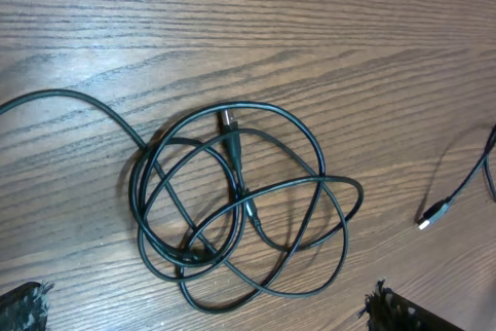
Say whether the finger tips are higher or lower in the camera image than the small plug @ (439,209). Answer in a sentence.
The finger tips are lower in the camera image.
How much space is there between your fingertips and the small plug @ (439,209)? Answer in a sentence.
The gap is 42.5 cm.
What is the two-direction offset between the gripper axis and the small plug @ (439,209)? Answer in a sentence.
It's 28.2 cm right and 13.5 cm down.
